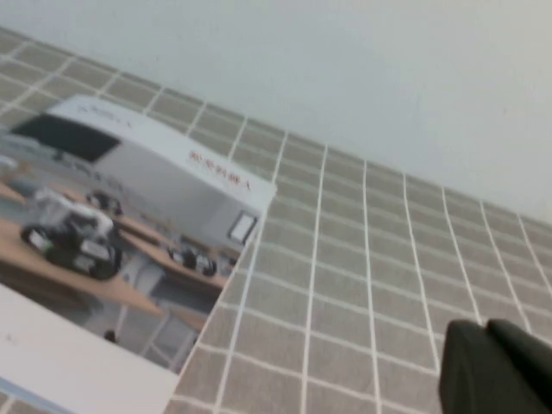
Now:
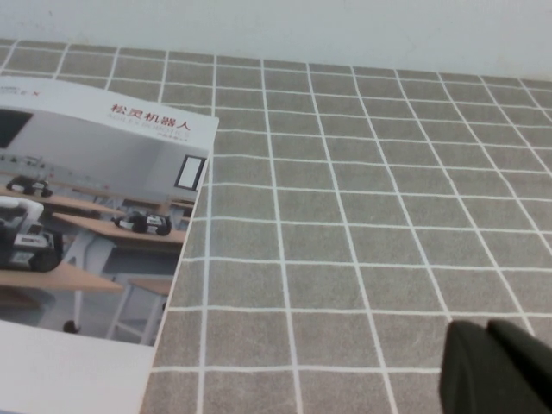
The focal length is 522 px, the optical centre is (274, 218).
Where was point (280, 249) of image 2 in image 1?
[308, 319]
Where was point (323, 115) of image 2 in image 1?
[370, 209]
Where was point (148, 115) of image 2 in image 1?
[219, 168]
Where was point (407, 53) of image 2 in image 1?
[458, 174]
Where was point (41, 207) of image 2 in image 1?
[111, 223]
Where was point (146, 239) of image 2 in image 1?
[192, 276]
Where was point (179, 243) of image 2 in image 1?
[220, 288]
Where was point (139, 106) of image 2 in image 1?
[212, 158]
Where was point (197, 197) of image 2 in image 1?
[243, 250]
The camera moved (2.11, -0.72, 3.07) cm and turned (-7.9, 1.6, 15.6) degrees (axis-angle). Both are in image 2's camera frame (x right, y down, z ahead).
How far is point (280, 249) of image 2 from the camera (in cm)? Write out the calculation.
Same point in image 1: (308, 319)
Lens distortion: small
Corrected for the turn = (308, 319) rotated by (7.9, -1.6, -15.6) degrees = (309, 236)
Disparity in x = 309 - 280 = 29 px
Pixels from centre = 309 - 274 = 35 px
Depth = (focal length × move right - pixels from centre × move ahead) / disparity = (522 × 2.11 - 35 × 3.07) / 29 = (1101.42 - 107.45) / 29 = 993.97 / 29 = 34.3 cm
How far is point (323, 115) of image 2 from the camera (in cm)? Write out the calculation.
Same point in image 1: (370, 209)
Lens distortion: small
Corrected for the turn = (370, 209) rotated by (7.9, -1.6, -15.6) degrees = (341, 114)
Disparity in x = 341 - 323 = 18 px
Pixels from centre = 341 - 274 = 67 px
Depth = (focal length × move right - pixels from centre × move ahead) / disparity = (522 × 2.11 - 67 × 3.07) / 18 = (1101.42 - 205.69) / 18 = 895.73 / 18 = 49.8 cm
